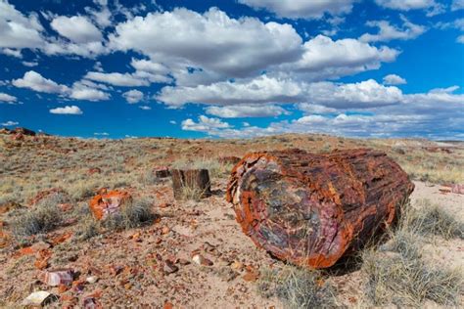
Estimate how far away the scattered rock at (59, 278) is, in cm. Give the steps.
Endpoints: (44, 279), (74, 276)
Actual size ≈ 35.2 cm
Size in pixels = √((74 − 44)² + (279 − 276)²) = 30 px
Focal length ≈ 330 px
Depth = focal length × actual size ÷ size in pixels = 330 × 35.2 ÷ 30 = 387.2 cm
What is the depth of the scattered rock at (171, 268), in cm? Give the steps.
Endpoints: (162, 267), (178, 267)
Actual size ≈ 19.1 cm
Size in pixels = 178 − 162 = 16 px
Depth = focal length × actual size ÷ size in pixels = 330 × 19.1 ÷ 16 = 393.9 cm
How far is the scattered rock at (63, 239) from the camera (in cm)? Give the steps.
Endpoints: (51, 243), (72, 233)
Actual size ≈ 35.8 cm
Size in pixels = √((72 − 51)² + (243 − 233)²) = 23 px
Depth = focal length × actual size ÷ size in pixels = 330 × 35.8 ÷ 23 = 513.7 cm
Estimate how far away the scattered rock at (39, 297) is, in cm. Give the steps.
Endpoints: (22, 303), (51, 293)
Actual size ≈ 33.1 cm
Size in pixels = √((51 − 22)² + (303 − 293)²) = 31 px
Depth = focal length × actual size ÷ size in pixels = 330 × 33.1 ÷ 31 = 352.4 cm
